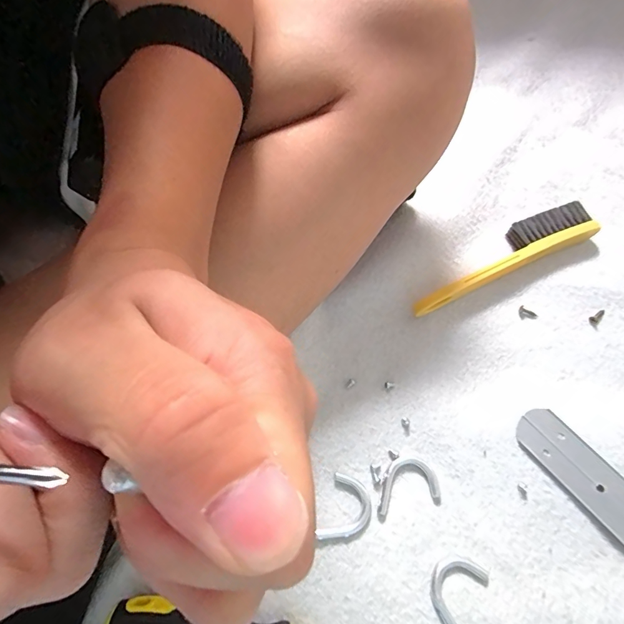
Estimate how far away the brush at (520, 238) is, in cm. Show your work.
Edge pixels: (412, 307), (597, 221)
True span across the view ≈ 16.4 cm
Span in the image = √((597 - 412)² + (307 - 221)²) = 204 px
Focal length ≈ 400 px
Distance from the camera = focal length · true span / span in the image = 400 · 16.4 / 204 = 32.2 cm
